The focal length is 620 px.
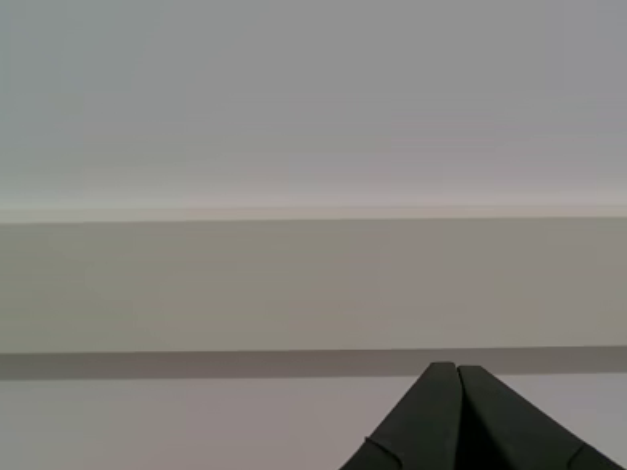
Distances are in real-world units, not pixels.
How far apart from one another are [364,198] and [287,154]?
6.4cm

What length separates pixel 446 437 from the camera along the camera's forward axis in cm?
7.2

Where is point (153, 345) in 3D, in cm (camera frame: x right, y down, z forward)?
(-12.6, 8.9, 51.0)

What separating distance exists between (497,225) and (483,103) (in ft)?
0.285

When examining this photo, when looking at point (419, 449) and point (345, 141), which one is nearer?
point (419, 449)

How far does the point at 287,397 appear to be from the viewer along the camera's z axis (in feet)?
1.754

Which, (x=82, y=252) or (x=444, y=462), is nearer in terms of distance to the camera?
(x=444, y=462)

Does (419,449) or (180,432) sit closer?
(419,449)

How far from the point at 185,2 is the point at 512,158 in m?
0.250

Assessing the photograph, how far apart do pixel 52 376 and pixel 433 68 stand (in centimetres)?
41.3

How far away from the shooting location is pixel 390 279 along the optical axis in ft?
1.513

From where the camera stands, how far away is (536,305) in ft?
1.472

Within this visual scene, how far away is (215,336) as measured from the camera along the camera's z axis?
1.633 feet

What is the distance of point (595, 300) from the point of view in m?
0.441

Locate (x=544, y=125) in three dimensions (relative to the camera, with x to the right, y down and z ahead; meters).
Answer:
(0.164, -0.078, 0.429)

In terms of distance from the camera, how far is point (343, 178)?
0.460 metres

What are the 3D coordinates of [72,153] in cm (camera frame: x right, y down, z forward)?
(-17.4, -5.9, 48.5)

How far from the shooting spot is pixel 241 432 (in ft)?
1.809

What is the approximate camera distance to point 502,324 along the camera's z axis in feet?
1.499

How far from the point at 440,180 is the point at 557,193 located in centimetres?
8.7

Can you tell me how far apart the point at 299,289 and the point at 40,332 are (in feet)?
0.704
